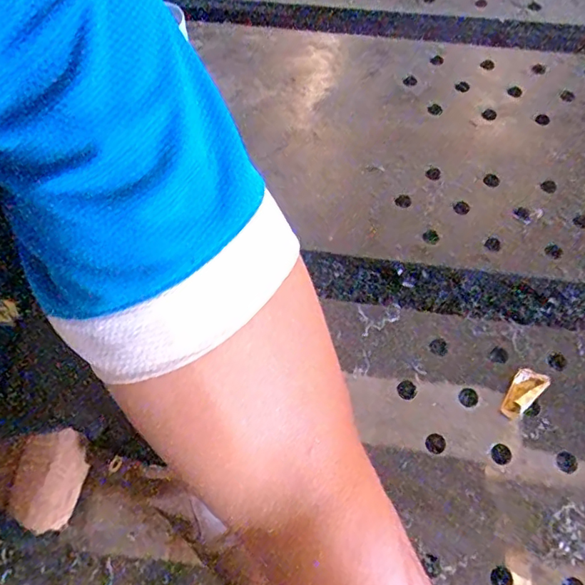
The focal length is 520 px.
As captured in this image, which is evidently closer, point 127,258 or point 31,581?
point 127,258

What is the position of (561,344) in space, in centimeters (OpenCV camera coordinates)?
(36.6, 7.0, 70.8)

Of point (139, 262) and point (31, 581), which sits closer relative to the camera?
point (139, 262)

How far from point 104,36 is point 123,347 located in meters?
0.100

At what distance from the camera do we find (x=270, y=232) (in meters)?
0.212

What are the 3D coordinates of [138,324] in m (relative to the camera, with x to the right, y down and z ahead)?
(-0.053, 0.011, 0.178)

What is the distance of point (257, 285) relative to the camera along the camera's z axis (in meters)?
0.200

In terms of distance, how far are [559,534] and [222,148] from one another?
0.625m

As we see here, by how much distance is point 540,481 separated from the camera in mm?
634

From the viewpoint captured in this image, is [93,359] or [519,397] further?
[519,397]

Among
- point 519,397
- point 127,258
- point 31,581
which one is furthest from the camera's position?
point 519,397

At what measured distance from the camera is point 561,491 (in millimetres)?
628

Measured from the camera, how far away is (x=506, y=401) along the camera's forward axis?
0.668 m

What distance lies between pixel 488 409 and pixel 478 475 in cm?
8.3

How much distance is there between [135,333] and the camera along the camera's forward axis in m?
0.179

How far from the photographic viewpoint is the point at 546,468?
643mm

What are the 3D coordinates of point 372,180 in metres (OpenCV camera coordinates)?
(0.123, -0.173, 0.801)

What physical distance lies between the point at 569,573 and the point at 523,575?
5.1 centimetres

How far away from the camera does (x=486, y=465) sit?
25.35 inches

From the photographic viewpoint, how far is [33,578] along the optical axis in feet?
1.949

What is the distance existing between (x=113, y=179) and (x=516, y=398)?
0.632 metres

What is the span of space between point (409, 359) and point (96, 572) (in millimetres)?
463

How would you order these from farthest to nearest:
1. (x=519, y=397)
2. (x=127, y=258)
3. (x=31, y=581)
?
(x=519, y=397)
(x=31, y=581)
(x=127, y=258)
